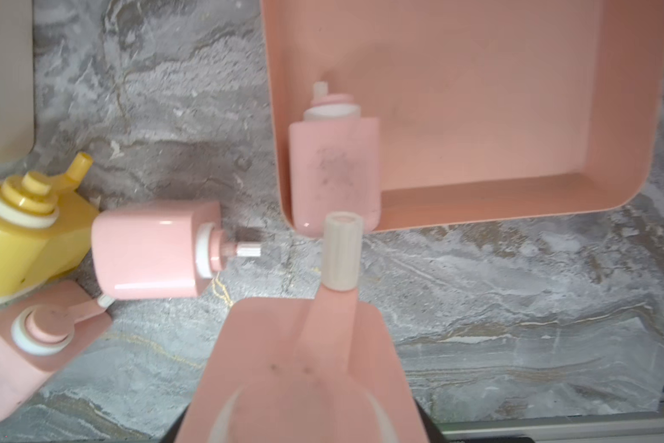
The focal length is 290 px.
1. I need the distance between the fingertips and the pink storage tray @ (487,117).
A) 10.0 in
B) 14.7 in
A) 10.0 in
